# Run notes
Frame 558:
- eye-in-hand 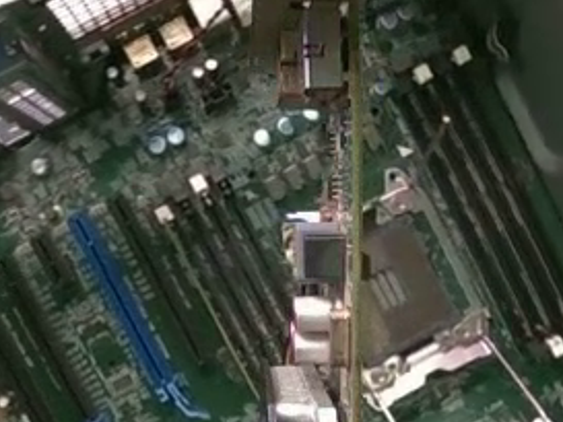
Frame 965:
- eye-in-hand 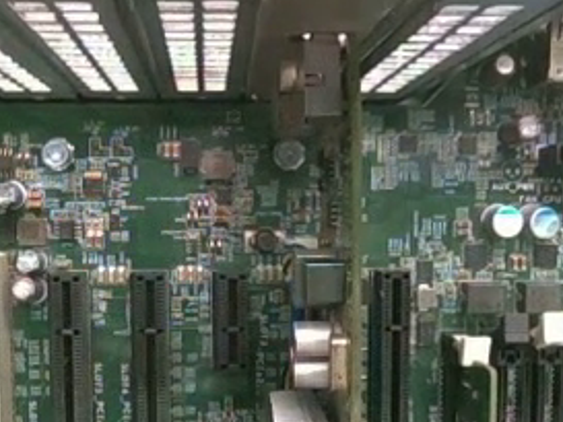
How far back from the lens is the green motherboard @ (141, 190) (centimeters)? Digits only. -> 20.8
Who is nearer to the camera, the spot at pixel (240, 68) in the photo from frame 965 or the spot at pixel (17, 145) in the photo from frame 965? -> spot at pixel (240, 68) in the photo from frame 965
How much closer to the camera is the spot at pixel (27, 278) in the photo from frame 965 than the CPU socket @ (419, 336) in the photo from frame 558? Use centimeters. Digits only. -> 19.7
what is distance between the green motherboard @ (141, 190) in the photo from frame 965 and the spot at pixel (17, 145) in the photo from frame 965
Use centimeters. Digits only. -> 3.3
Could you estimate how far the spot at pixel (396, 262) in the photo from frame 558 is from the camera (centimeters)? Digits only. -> 39.4
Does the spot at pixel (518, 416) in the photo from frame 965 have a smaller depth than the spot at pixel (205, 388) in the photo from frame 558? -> yes
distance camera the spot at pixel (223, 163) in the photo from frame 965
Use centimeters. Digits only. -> 21.0
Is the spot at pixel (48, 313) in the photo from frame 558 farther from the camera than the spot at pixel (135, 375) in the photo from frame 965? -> yes
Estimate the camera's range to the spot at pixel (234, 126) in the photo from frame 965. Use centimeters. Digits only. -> 21.0
